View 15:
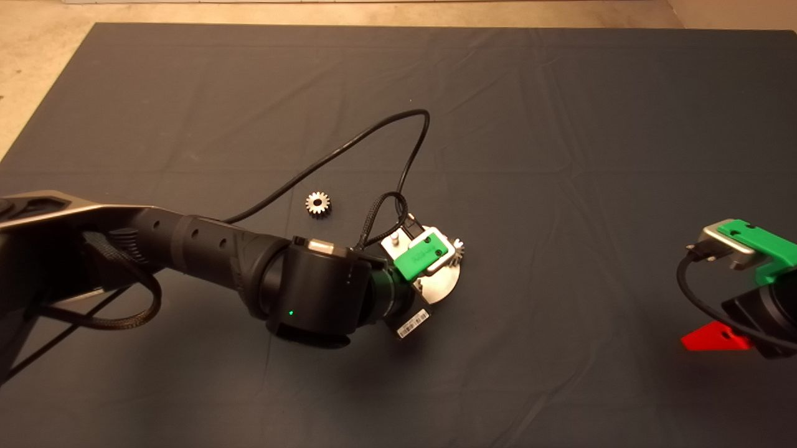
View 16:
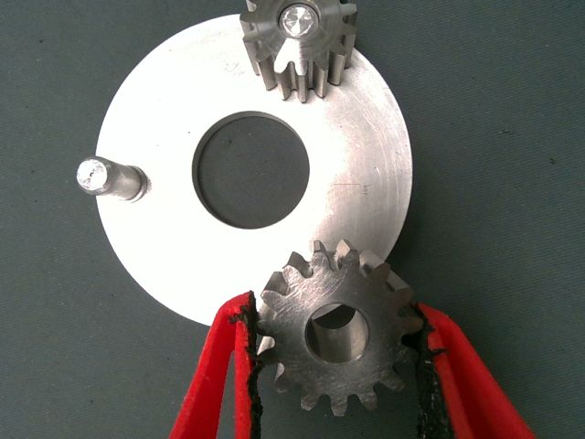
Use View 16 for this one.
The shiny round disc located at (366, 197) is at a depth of 0.146 meters.
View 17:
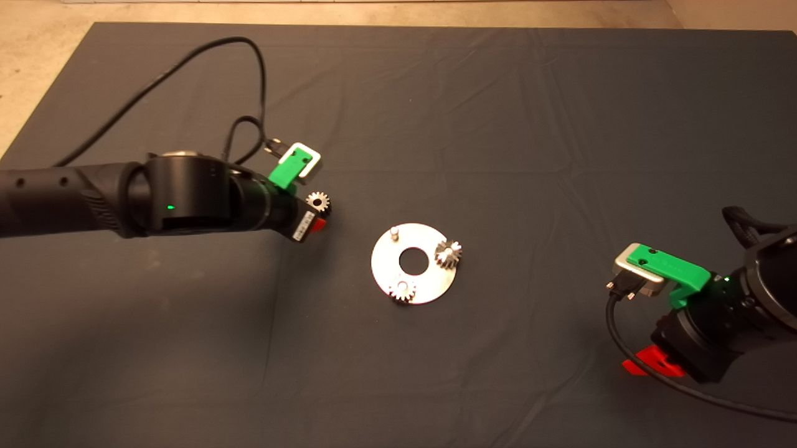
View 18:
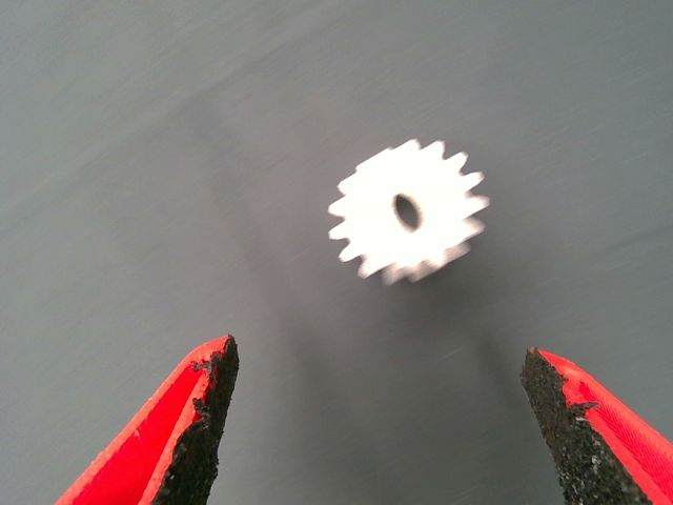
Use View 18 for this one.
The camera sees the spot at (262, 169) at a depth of 0.156 meters.
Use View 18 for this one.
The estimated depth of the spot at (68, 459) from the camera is 0.157 meters.
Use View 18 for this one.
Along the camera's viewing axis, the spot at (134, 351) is 0.157 meters out.
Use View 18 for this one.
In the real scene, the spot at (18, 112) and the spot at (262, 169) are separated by 0.107 meters, point to point.
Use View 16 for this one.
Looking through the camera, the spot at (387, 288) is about 0.084 meters away.
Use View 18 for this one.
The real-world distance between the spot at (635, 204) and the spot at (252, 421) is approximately 0.158 meters.
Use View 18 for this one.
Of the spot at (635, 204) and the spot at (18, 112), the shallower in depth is the spot at (635, 204).
